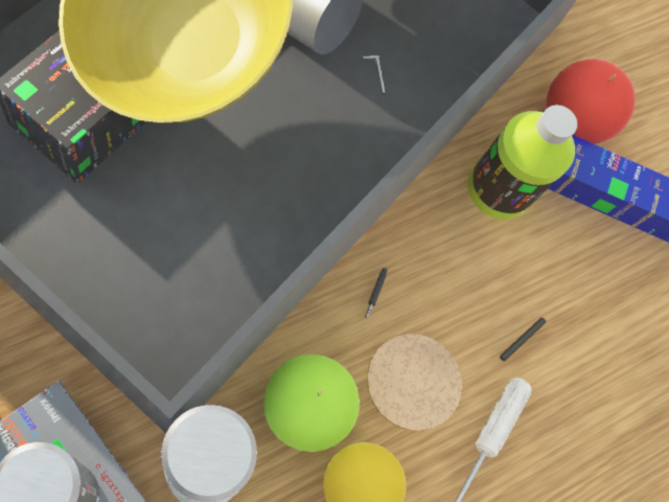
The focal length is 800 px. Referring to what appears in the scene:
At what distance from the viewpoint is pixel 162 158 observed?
2.461ft

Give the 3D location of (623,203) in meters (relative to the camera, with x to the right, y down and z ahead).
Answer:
(0.279, -0.046, 0.788)

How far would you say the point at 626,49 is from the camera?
0.89 meters

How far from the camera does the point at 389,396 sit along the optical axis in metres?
0.71

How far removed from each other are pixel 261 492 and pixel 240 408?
71mm

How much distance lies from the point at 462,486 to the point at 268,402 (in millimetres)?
185

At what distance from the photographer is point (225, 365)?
1.974 ft

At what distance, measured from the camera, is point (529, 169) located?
0.70 meters

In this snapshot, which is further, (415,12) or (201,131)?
(415,12)

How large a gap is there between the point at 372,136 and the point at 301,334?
0.21 meters

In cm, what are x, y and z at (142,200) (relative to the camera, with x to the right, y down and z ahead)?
(-17.6, -4.7, 73.3)

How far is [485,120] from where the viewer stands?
831 millimetres

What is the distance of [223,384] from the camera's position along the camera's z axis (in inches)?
27.18

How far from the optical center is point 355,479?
0.62 m

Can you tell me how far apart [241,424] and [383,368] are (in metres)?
0.19

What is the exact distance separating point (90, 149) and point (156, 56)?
99mm

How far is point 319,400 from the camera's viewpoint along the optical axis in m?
0.63

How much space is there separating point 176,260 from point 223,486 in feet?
0.78

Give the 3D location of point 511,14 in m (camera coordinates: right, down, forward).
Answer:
(0.192, -0.257, 0.880)
